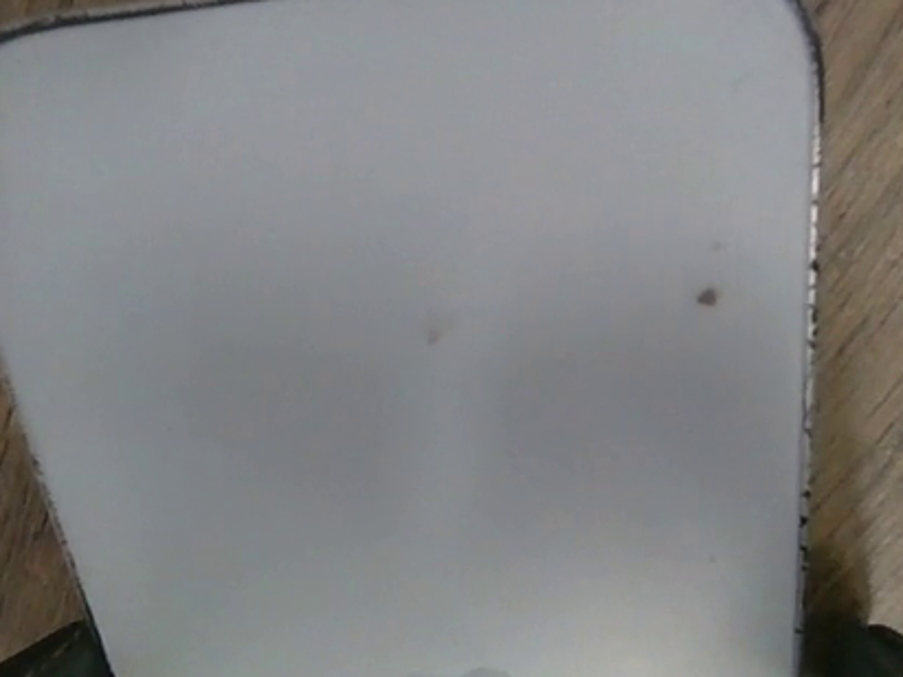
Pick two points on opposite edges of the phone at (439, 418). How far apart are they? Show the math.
Actual size: about 7.1 cm
Opposite edges: (20, 418), (809, 418)
Apparent size = 809 - 20 = 789 px
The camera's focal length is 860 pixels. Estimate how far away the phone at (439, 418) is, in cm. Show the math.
Depth = focal length * actual size / apparent size = 860 * 7.1 / 789 = 7.7 cm
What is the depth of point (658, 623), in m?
0.084
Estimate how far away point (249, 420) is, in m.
0.076
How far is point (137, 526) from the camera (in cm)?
8.0
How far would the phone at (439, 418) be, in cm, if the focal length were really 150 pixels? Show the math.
Depth = focal length * actual size / apparent size = 150 * 7.1 / 789 = 1.3 cm
